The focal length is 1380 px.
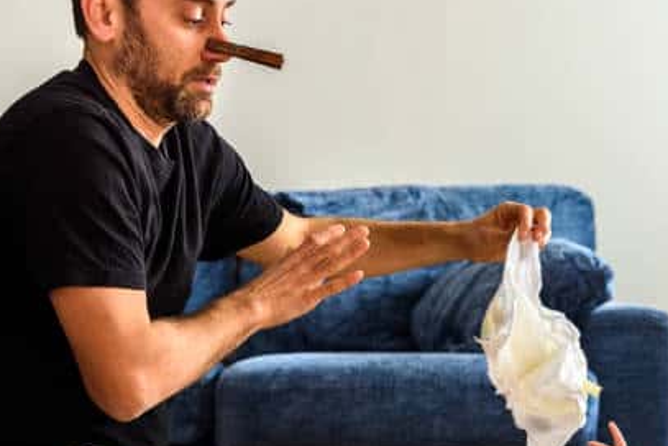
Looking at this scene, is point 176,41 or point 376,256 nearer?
point 176,41

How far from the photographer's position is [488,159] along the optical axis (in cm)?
408

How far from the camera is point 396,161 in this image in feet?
13.5

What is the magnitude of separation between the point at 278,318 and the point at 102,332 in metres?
0.25

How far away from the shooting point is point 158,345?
1.57 meters

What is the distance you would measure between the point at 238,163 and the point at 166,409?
46cm

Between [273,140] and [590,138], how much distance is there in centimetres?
94

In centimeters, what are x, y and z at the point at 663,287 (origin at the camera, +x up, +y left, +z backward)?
(-19, -97, -399)

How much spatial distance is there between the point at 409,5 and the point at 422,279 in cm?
100

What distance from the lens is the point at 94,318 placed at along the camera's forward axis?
5.05 ft

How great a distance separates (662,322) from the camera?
2.97 m

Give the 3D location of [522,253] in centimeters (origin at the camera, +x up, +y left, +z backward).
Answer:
(-5, -29, -213)

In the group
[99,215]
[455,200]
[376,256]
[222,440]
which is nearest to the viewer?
[99,215]

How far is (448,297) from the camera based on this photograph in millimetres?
3255

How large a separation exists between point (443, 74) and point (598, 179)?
56cm

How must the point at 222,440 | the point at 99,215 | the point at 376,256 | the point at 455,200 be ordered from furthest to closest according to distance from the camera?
1. the point at 455,200
2. the point at 222,440
3. the point at 376,256
4. the point at 99,215

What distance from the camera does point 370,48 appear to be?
13.6 feet

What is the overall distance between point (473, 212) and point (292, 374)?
0.95 m

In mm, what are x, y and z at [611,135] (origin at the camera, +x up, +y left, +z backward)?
(260, -819, -4045)

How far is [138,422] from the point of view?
1.73 meters

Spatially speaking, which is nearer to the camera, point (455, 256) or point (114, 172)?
point (114, 172)

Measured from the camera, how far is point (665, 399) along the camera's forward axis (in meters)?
2.94
